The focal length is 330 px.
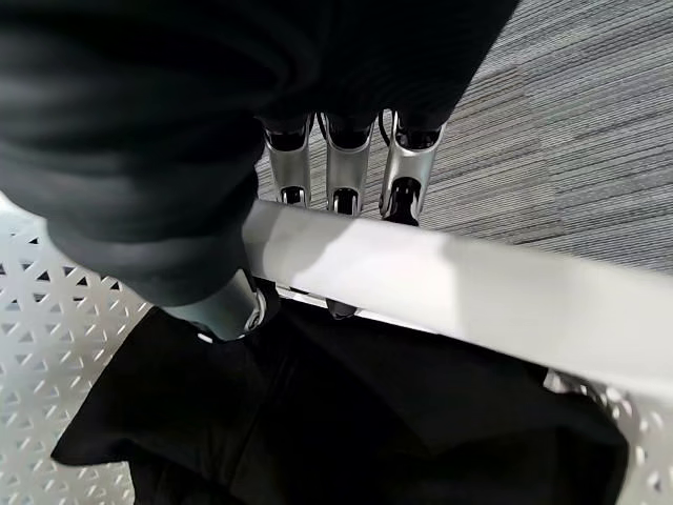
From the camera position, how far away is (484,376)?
155mm

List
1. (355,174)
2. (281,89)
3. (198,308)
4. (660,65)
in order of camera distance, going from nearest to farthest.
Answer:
(281,89), (198,308), (355,174), (660,65)

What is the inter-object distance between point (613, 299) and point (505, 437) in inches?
4.34

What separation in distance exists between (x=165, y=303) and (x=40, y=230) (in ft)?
0.451

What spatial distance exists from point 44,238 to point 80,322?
1.88 inches

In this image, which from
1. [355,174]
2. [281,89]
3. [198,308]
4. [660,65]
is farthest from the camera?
[660,65]

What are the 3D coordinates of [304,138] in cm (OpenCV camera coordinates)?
(-0.6, -5.1, 12.9)

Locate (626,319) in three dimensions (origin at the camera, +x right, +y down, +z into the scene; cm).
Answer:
(6.7, 1.1, 7.3)

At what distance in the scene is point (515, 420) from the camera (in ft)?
0.502

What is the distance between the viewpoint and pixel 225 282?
82 mm

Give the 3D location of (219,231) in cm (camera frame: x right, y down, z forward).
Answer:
(-2.1, -0.8, 6.8)

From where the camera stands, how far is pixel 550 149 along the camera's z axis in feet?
1.554

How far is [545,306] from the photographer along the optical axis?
0.078 m

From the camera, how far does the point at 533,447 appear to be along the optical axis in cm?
15.2

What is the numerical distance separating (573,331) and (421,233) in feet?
0.135

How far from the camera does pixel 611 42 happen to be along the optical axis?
0.438 meters

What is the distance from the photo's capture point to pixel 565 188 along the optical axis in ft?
1.531

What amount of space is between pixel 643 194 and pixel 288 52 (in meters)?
0.575

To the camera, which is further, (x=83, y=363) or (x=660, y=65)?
(x=660, y=65)

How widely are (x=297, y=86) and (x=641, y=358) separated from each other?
0.093 m

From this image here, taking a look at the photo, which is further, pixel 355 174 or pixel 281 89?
pixel 355 174

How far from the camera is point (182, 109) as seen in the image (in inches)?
1.76

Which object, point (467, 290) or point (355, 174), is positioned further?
point (355, 174)
